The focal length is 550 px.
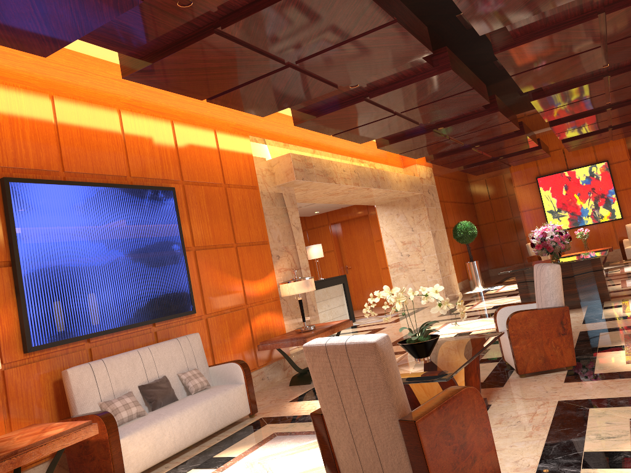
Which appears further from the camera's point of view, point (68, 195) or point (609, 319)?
point (609, 319)

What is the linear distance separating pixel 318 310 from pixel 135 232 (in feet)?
22.1

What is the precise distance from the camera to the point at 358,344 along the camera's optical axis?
261cm

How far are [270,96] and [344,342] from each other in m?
3.83

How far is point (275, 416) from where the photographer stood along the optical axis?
5.43 meters

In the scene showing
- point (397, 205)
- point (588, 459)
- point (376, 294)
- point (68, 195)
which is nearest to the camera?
point (588, 459)

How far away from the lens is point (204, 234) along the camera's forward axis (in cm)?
660

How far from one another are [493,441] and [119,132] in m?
4.70

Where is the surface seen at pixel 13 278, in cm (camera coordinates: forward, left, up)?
(445, 246, -52)

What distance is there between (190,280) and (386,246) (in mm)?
8554

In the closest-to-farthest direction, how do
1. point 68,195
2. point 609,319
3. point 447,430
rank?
point 447,430 < point 68,195 < point 609,319

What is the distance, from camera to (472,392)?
276 centimetres

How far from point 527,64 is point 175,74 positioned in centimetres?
426

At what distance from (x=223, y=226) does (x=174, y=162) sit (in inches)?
41.3

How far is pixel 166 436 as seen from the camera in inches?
177

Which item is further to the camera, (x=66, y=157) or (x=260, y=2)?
(x=66, y=157)

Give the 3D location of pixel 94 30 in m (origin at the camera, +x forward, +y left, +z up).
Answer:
(4.04, 1.63, 1.36)

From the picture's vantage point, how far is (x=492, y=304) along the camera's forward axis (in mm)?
11090

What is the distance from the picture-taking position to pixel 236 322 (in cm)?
676

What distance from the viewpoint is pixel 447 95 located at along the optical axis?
7260 mm

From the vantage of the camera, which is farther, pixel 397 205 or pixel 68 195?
pixel 397 205

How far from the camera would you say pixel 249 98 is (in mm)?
5886

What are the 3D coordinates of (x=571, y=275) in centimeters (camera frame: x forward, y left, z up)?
(842, -395, -94)
